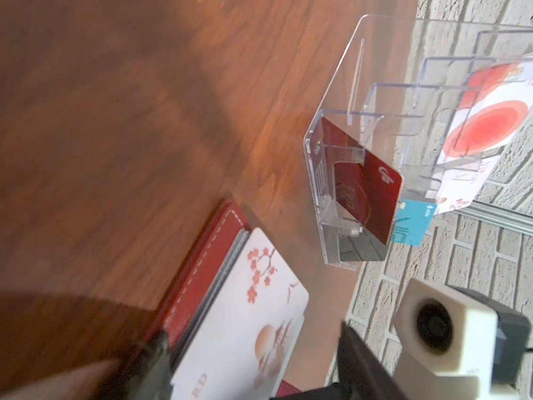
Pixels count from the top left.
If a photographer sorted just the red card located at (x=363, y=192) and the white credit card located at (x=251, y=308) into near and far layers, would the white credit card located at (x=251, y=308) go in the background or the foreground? the foreground
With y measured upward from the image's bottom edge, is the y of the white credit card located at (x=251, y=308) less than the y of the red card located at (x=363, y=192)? yes
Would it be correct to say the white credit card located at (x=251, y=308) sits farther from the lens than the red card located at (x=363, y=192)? no
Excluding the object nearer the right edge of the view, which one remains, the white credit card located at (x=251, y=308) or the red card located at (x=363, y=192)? the white credit card
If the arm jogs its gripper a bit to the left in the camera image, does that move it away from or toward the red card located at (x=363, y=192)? away from
